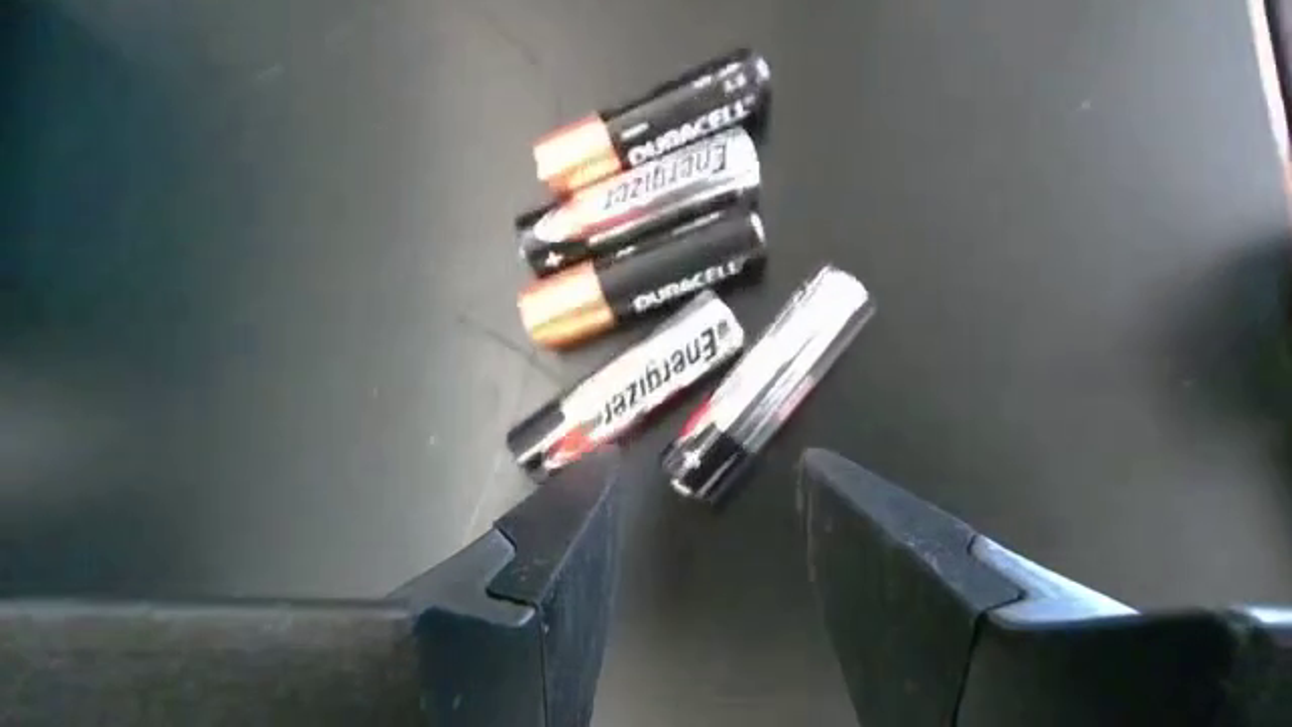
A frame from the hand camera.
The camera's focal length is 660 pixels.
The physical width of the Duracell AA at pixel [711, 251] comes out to 1.2cm.
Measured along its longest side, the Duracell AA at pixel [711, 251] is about 5.1cm.
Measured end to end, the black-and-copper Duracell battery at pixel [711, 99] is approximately 5.2cm.
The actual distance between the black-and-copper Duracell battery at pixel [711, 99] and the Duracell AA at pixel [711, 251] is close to 3.3cm.
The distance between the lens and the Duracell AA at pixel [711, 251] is 12.9cm.
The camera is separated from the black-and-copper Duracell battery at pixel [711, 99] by 13.5cm.
